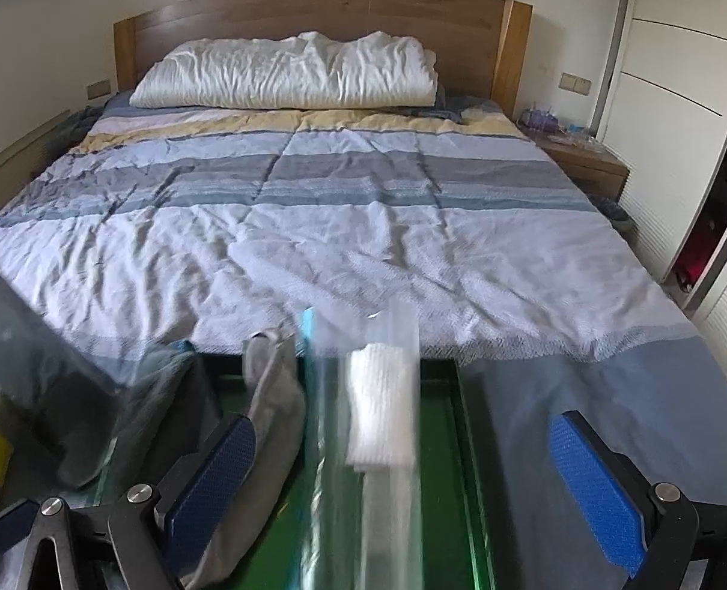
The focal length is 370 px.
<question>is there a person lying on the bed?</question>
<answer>no, nobody is lying on the bed.</answer>
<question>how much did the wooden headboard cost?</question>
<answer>can't tell from the photo</answer>
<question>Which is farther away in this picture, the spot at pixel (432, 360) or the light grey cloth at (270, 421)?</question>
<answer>The spot at pixel (432, 360) is further away.</answer>
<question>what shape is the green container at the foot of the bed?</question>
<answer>it looks rectangular.</answer>
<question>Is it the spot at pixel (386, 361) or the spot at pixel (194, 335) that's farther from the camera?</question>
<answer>The spot at pixel (194, 335) is the farther one.</answer>
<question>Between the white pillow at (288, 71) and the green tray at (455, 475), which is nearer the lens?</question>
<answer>The green tray is in front.</answer>
